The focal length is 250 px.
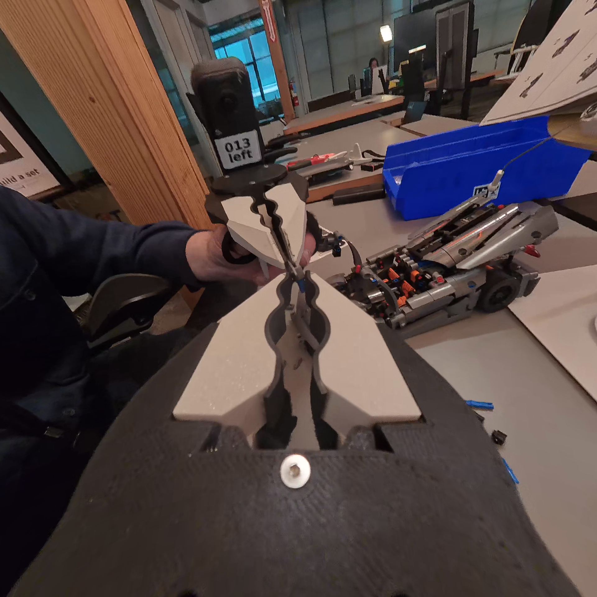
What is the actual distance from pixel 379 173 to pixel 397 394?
28.20 inches

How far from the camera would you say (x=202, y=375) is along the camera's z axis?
7.3cm

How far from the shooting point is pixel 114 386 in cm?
44.5

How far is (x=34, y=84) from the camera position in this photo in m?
2.19

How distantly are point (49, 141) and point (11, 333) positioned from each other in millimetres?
3190

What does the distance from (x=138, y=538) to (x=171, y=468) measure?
1.0 cm

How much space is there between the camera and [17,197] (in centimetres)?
31.0

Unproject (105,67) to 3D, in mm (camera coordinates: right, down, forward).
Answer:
(-369, -441, 479)

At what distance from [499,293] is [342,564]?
1.054 ft

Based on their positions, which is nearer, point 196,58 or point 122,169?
point 122,169

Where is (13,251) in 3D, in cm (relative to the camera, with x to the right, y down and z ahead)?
(-31.4, -5.2, 27.6)

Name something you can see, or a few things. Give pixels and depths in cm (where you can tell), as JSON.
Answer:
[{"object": "wooden post", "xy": [97, 113], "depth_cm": 52.4}, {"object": "blue bin", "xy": [468, 167], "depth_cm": 41.8}, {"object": "blue pin", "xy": [301, 285]}]

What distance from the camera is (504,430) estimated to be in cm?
19.9

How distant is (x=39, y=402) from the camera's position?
0.28 metres

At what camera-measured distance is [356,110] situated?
1552mm

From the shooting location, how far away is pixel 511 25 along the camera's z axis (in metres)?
4.86

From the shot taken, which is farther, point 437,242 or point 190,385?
point 437,242
